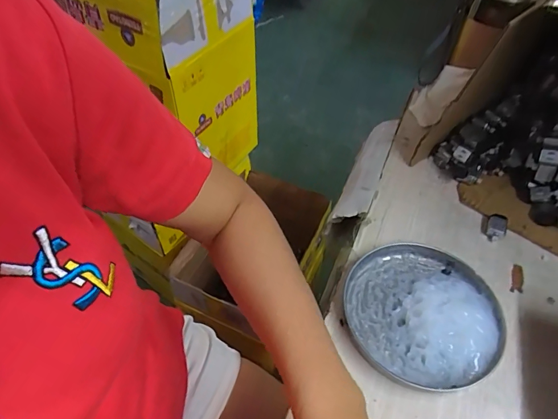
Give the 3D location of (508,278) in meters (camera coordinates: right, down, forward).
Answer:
(0.240, 0.072, 0.415)

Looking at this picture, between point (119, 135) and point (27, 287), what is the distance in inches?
3.65

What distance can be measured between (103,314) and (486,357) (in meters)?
0.316

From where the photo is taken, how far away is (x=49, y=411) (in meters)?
0.216

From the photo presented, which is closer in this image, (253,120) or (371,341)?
(371,341)

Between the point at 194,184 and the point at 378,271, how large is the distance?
0.232 m

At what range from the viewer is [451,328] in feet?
1.181

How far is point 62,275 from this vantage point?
210 millimetres

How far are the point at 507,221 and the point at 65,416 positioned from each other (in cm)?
45.6

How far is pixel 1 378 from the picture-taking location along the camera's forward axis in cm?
19.7

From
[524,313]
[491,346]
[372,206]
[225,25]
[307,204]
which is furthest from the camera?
[307,204]

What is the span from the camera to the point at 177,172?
27.0cm

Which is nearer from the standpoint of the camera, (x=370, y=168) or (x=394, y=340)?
(x=394, y=340)

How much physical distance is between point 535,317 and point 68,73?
44.0cm

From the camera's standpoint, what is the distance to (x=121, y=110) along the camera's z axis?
0.226 meters

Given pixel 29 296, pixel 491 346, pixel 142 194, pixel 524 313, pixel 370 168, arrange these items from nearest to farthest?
pixel 29 296 → pixel 142 194 → pixel 491 346 → pixel 524 313 → pixel 370 168

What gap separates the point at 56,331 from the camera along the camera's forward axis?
211 millimetres

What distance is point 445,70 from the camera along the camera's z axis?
0.506m

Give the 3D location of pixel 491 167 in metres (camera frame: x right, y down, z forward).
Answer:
(0.263, -0.052, 0.492)

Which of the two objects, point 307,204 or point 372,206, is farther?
point 307,204

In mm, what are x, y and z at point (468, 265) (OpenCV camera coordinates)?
(194, 57, 406)

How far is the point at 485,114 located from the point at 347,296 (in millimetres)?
300

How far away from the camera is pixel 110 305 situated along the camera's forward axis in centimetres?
23.5
